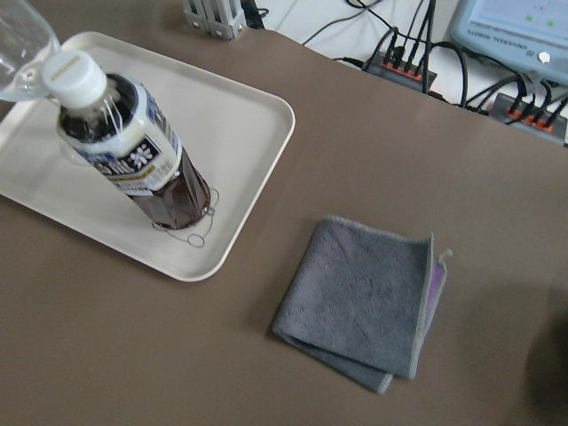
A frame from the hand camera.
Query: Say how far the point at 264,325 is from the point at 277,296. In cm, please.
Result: I get 2.9 cm.
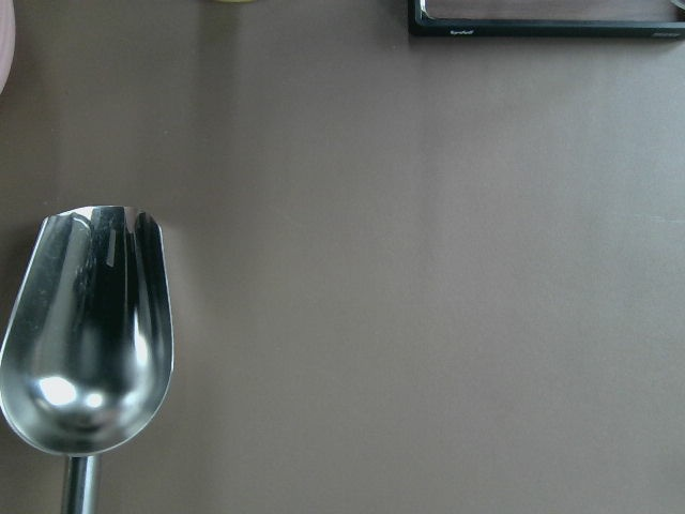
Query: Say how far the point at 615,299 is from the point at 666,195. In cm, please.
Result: I get 8.3 cm.
